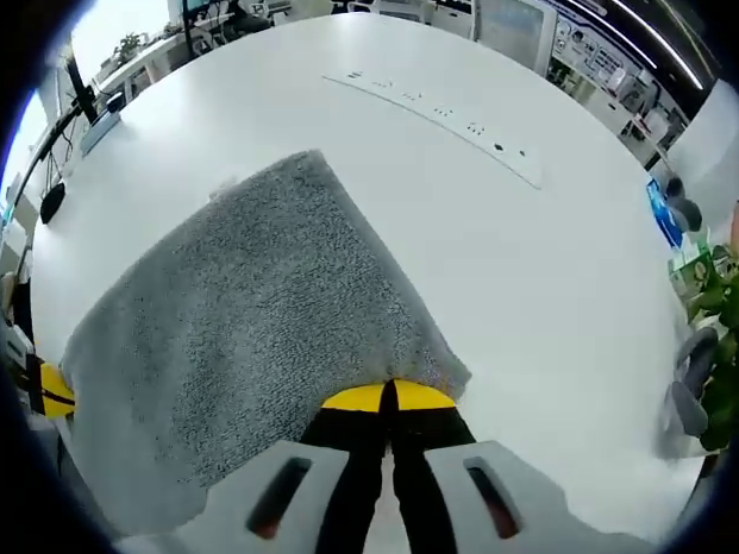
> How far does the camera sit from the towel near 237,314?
11.3 cm
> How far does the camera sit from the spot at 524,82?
34.2 cm
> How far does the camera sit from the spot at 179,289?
11.4 cm
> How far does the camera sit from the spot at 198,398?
9.5 cm
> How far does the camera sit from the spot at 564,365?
13.2 cm
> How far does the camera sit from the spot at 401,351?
11.1 cm
